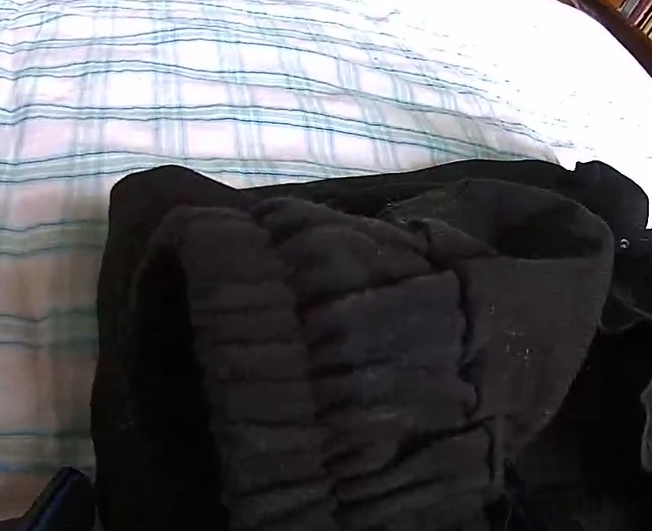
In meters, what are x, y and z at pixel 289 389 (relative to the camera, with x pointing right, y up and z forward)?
(-0.005, -0.018, 0.067)

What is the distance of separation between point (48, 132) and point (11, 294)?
77 millimetres

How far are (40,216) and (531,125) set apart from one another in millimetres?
307

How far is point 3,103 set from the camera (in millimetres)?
166

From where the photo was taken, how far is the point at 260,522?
0.059 m

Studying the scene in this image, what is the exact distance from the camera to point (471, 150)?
9.99 inches

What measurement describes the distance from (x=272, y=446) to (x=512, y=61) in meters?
0.445

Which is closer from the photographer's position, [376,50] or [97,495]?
[97,495]

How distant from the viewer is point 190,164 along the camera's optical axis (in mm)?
175

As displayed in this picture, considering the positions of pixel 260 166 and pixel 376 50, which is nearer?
pixel 260 166

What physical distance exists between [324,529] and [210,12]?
29.7 cm

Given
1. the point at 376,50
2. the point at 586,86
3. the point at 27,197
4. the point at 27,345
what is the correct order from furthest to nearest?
the point at 586,86, the point at 376,50, the point at 27,197, the point at 27,345

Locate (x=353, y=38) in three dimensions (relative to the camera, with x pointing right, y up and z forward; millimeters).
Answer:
(21, 155, 304)

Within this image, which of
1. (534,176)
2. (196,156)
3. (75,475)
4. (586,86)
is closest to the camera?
(75,475)

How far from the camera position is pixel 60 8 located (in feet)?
0.764

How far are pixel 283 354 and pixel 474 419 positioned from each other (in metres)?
0.037

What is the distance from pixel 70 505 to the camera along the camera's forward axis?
0.270 ft

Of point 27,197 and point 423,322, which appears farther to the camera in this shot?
point 27,197

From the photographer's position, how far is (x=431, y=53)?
1.096 feet

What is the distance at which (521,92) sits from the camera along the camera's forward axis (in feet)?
1.161

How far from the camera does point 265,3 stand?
0.307 metres

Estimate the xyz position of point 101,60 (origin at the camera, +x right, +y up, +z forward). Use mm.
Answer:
(-104, 102, 202)

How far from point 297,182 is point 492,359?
11.1cm
